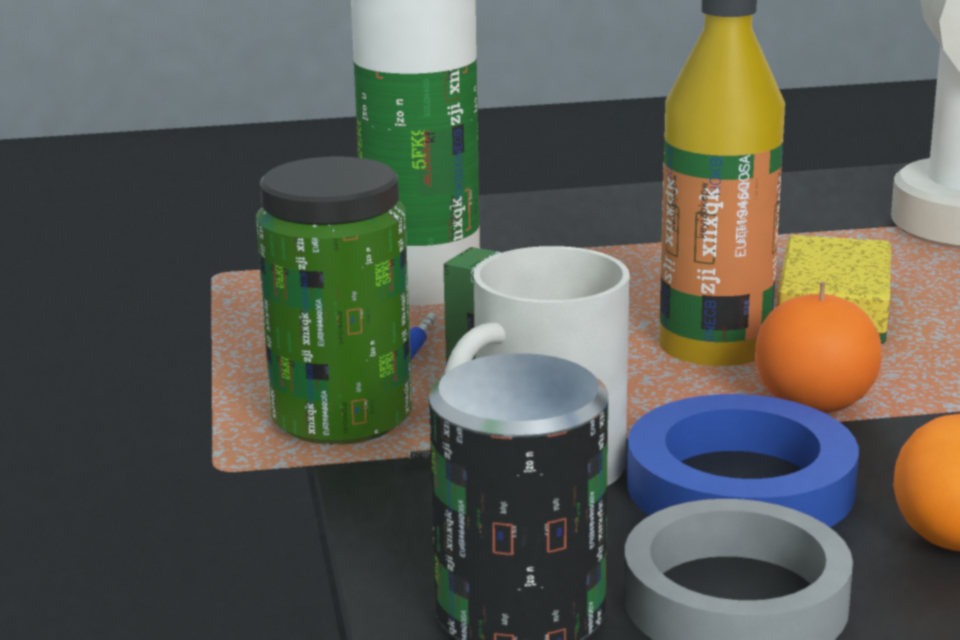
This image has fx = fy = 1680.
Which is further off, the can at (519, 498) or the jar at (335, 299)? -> the jar
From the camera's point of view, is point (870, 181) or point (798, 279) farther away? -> point (870, 181)
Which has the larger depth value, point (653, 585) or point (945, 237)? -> point (945, 237)
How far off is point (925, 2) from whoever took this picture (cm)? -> approximately 114.7 cm
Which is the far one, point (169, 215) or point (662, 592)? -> point (169, 215)
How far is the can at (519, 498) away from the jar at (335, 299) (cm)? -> approximately 21.5 cm
